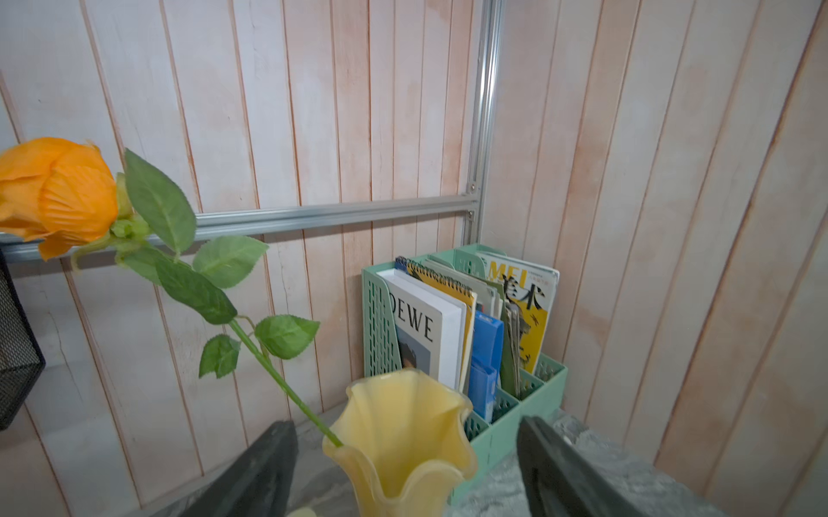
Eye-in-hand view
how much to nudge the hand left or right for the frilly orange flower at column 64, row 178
Left 0.196 m.

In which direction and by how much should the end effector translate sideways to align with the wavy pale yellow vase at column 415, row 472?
Right 0.007 m.

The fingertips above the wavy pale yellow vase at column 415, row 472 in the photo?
Yes.

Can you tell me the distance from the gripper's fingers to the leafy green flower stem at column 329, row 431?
0.201 m.

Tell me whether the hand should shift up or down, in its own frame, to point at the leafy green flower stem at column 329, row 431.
Down.

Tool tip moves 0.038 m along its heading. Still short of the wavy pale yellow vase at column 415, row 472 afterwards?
Yes.

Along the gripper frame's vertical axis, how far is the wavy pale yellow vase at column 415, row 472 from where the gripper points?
Down 0.159 m.

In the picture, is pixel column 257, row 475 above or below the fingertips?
Below.

